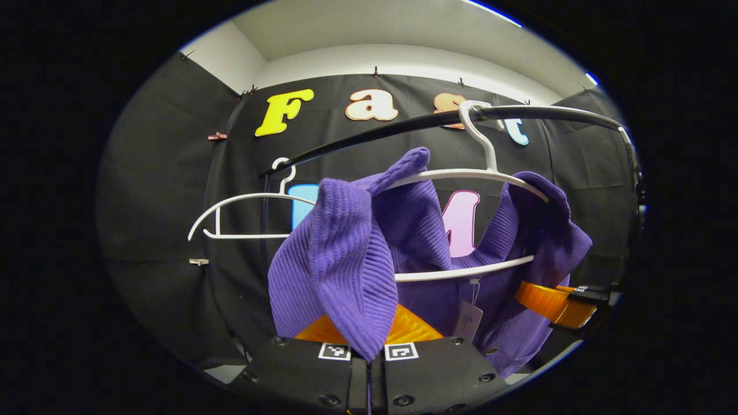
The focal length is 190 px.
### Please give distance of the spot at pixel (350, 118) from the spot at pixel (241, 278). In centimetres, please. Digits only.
101.0

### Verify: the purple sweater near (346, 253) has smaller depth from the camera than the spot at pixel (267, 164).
Yes.

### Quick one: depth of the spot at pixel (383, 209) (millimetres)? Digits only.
145

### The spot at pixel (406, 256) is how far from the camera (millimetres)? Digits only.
163

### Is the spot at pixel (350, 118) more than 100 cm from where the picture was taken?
No.

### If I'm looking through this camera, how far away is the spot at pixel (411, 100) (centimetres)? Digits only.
73.0

